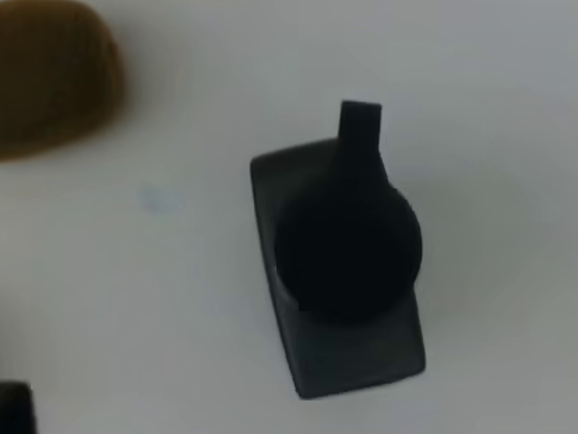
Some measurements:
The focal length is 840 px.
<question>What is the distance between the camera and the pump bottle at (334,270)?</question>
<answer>Approximately 18.1 cm</answer>
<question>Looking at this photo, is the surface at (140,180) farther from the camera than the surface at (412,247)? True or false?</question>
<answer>True</answer>
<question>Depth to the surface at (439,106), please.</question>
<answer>Approximately 32.7 cm</answer>
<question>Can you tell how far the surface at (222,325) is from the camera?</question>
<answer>Approximately 31.3 cm</answer>
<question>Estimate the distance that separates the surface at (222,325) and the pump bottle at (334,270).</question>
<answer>Approximately 13.9 cm</answer>
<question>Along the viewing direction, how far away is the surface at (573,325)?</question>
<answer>Approximately 31.3 cm</answer>
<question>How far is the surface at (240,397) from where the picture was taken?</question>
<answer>Approximately 30.9 cm</answer>
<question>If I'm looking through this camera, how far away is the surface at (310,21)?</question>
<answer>Approximately 33.1 cm</answer>
